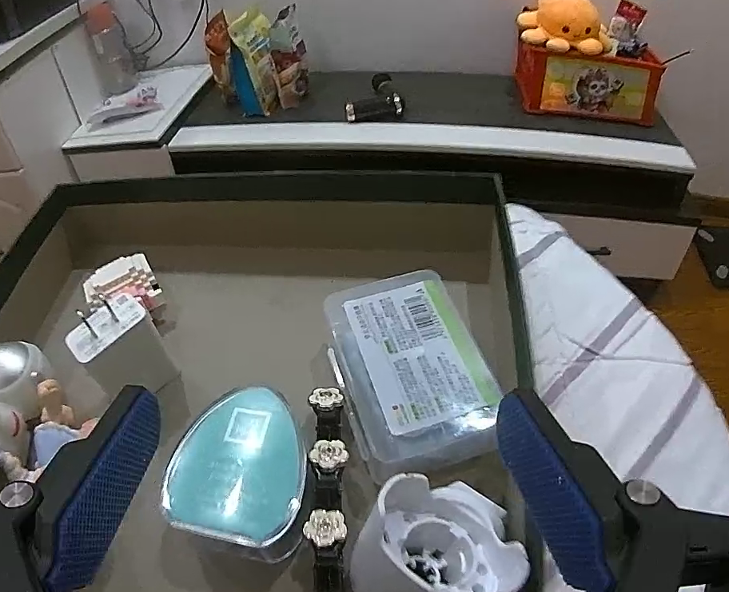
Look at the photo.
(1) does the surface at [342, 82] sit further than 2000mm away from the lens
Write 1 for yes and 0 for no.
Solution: 0
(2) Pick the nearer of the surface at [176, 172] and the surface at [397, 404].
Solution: surface at [397, 404]
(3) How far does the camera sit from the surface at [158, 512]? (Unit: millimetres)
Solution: 191
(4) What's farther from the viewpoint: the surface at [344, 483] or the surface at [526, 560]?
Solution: surface at [344, 483]
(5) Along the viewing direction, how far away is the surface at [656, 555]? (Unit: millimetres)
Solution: 59
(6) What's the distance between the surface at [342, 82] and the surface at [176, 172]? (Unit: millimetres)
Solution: 457
